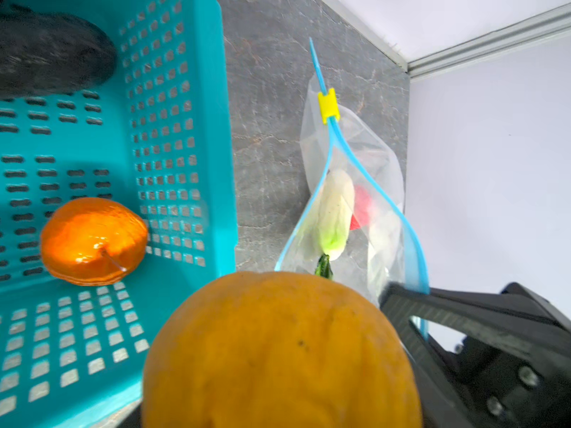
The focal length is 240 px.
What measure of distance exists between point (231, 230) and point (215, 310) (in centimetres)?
9.4

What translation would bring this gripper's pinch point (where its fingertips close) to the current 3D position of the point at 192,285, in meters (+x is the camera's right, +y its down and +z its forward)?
(-0.066, -0.003, 0.076)

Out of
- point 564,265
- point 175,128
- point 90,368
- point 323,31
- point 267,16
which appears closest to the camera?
point 90,368

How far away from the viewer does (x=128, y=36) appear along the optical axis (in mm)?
177

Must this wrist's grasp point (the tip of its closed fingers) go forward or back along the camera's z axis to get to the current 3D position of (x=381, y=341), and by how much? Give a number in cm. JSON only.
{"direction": "back", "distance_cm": 3.2}

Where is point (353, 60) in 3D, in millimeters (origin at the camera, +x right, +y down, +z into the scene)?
(118, -250, 415)

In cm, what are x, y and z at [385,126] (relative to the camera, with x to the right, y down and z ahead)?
(21.5, -17.4, 51.0)

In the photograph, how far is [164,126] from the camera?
16.7 cm

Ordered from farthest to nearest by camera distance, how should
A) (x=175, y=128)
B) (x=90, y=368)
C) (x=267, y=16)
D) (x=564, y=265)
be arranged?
1. (x=564, y=265)
2. (x=267, y=16)
3. (x=175, y=128)
4. (x=90, y=368)

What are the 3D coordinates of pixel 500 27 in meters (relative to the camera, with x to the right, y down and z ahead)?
(0.439, -0.355, 0.479)

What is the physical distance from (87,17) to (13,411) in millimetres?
227

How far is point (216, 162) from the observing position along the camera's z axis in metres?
0.15

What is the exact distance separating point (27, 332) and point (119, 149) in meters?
0.13

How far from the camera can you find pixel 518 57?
0.48 m

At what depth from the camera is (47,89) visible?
0.15 m

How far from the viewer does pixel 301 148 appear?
0.34 meters

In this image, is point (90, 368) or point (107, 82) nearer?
point (90, 368)

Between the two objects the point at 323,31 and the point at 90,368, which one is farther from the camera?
the point at 323,31

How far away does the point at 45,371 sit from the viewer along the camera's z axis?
12.4cm

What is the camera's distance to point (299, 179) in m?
0.34

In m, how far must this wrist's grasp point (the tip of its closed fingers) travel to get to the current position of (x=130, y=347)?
0.10

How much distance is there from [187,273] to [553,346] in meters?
0.20

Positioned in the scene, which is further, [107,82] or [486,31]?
[486,31]

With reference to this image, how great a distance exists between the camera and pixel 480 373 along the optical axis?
0.13 meters

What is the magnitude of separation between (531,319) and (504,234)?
1.774ft

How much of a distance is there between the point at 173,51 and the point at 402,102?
1.814 feet

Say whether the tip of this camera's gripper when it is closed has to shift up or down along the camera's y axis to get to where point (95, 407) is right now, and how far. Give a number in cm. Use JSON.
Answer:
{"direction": "down", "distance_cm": 3.4}
